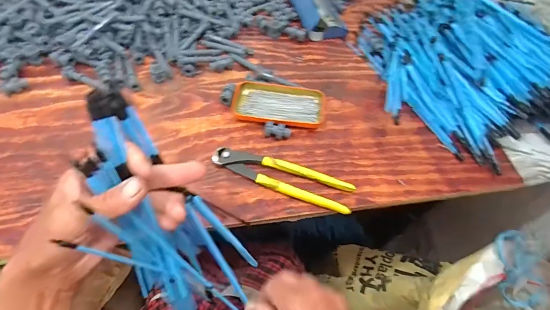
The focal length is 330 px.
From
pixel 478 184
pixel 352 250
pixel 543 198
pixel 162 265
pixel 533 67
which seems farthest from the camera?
pixel 352 250

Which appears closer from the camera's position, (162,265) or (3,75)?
(162,265)

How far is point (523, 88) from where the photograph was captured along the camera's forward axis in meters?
0.556

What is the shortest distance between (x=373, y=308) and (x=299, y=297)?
1.336 ft

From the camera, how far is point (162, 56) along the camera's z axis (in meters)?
0.607

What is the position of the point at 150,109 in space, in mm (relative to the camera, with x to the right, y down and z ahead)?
(-205, -75, 538)

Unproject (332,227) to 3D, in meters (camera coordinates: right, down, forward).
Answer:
(0.178, 0.226, 1.017)

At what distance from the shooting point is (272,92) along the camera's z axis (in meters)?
0.558

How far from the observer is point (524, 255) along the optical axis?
594 mm

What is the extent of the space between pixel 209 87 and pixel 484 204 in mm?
726

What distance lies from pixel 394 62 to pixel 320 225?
56.5 cm

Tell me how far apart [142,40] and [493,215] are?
0.881 meters

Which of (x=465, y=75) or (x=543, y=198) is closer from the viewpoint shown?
(x=465, y=75)

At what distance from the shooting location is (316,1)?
2.409 ft

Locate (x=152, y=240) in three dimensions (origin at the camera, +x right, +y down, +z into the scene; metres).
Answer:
(-0.114, 0.079, 0.305)

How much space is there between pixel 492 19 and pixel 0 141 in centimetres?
87.2

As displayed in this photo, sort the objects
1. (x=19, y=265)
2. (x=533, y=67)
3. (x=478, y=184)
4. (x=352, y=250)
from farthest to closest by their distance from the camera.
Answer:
(x=352, y=250)
(x=533, y=67)
(x=478, y=184)
(x=19, y=265)

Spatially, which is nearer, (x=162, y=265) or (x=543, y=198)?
(x=162, y=265)

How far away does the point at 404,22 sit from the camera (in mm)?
645

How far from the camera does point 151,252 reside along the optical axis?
1.014 feet

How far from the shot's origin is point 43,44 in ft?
1.881

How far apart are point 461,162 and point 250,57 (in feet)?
1.358

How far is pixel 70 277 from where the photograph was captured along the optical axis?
10.77 inches
